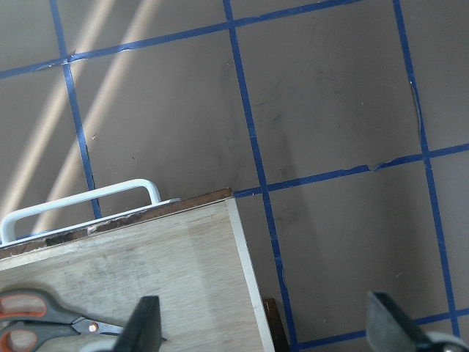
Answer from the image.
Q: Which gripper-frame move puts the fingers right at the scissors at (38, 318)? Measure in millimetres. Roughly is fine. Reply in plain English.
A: 228 millimeters left, 116 millimeters down and 193 millimeters forward to reach the scissors at (38, 318).
